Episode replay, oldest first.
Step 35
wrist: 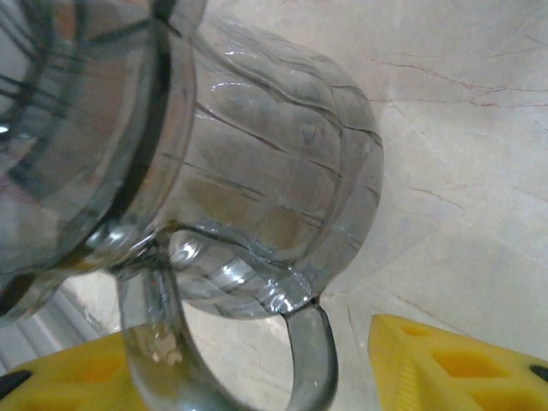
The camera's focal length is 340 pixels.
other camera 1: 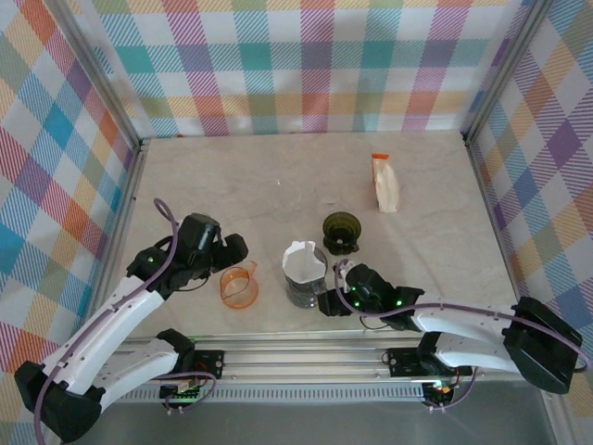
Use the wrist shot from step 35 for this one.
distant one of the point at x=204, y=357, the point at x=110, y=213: The point at x=204, y=357.
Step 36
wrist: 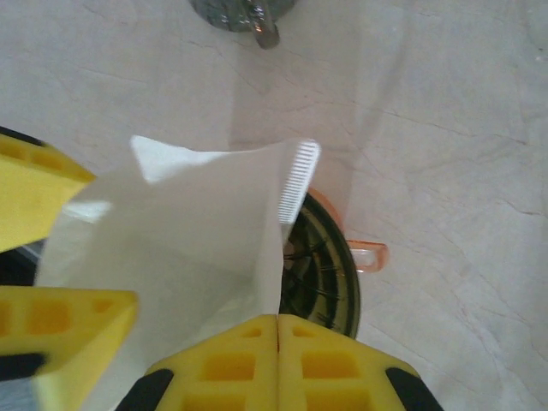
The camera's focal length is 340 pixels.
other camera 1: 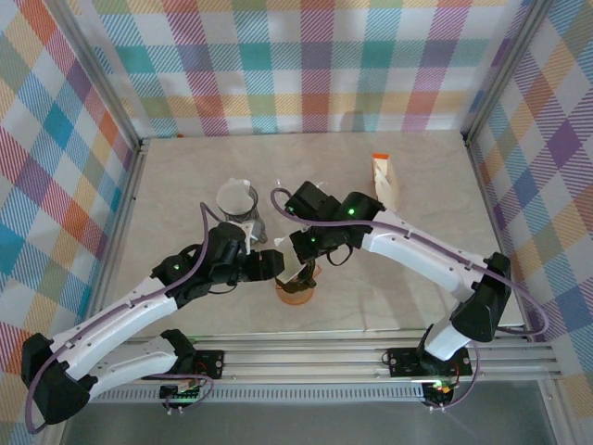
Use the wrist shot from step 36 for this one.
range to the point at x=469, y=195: 0.264 m.
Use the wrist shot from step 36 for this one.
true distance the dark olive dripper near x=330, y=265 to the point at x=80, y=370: 0.090 m.
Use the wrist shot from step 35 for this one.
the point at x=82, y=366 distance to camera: 0.068 m.
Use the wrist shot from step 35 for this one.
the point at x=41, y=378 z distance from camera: 0.062 m.
